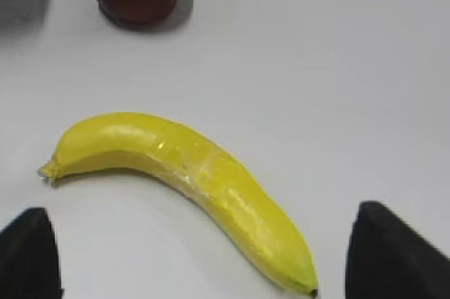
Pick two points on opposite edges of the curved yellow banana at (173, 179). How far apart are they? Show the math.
True size ~ 15.7 cm
Edges: (66, 131), (304, 239)
Size in the image = sqrt((304 - 66)**2 + (239 - 131)**2) = 261 px
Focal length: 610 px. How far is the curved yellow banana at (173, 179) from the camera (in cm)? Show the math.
Distance from the camera = focal length * true size / size in the image = 610 * 15.7 / 261 = 36.7 cm
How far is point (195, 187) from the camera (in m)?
0.348
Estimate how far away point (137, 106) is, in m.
0.421
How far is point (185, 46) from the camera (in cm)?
45.5
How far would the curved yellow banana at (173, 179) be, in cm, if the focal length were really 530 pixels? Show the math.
Distance from the camera = focal length * true size / size in the image = 530 * 15.7 / 261 = 31.9 cm
